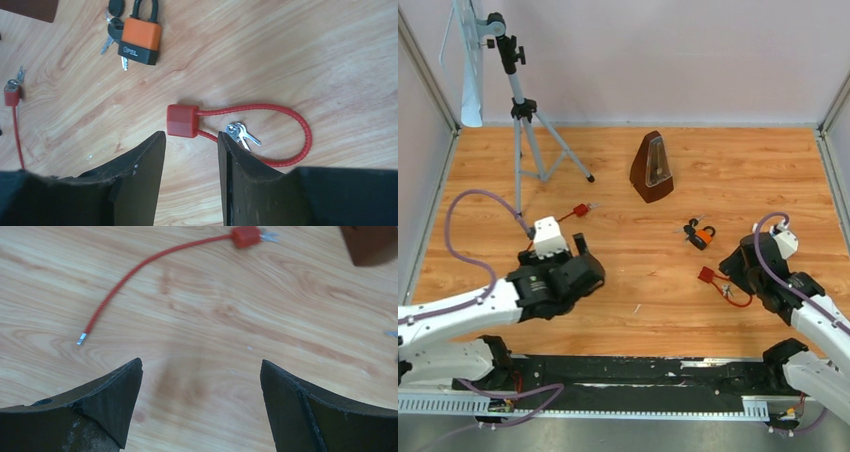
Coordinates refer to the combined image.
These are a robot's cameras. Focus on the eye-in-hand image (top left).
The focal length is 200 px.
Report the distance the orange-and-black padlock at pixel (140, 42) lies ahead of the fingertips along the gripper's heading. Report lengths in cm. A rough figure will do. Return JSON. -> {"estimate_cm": 11}
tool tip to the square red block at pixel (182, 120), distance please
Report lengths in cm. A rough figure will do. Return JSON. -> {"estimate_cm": 6}
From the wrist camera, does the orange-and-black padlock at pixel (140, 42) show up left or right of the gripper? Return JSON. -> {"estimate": "left"}
